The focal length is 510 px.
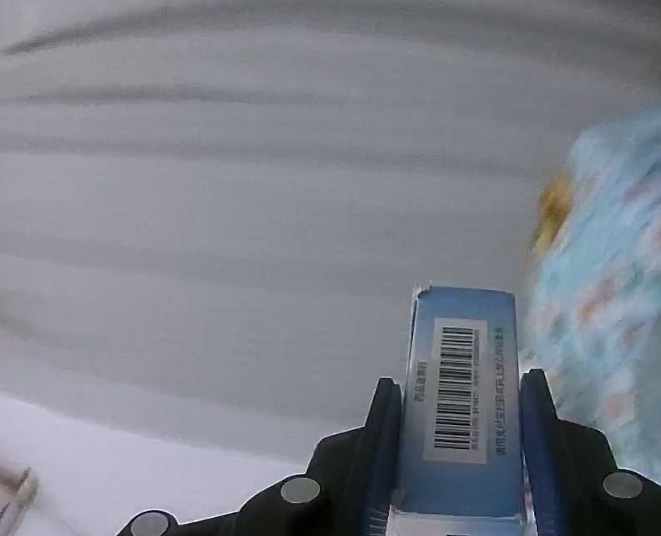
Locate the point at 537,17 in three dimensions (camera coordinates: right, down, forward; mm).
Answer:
(445, -586, 1012)

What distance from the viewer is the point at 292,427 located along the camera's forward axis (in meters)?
1.539

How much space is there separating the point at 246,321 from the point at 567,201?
107.4cm

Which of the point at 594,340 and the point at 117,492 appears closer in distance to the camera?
the point at 594,340

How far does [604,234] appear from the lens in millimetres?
416

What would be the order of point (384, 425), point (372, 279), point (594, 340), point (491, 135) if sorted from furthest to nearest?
point (372, 279)
point (491, 135)
point (594, 340)
point (384, 425)

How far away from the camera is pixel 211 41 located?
1167mm

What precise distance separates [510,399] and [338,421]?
1.496m

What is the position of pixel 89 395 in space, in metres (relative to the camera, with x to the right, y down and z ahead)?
(-0.855, 0.422, 1.600)

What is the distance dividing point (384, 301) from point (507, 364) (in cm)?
125.6

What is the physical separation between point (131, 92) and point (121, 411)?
39.52 inches

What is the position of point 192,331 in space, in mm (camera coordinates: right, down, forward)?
(-413, 183, 1473)

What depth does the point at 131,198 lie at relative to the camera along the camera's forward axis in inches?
53.20

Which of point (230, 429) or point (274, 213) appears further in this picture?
point (230, 429)

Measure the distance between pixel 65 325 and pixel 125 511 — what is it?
64.1cm

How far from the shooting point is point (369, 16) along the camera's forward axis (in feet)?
3.564

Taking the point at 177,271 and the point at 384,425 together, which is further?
the point at 177,271

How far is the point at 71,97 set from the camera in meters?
1.275

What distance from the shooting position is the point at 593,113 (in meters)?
1.083

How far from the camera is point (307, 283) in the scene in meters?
1.376

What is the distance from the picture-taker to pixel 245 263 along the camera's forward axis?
1.378 m

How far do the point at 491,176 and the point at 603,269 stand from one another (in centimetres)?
82.7

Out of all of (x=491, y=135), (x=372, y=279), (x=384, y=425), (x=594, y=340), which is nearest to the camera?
(x=384, y=425)
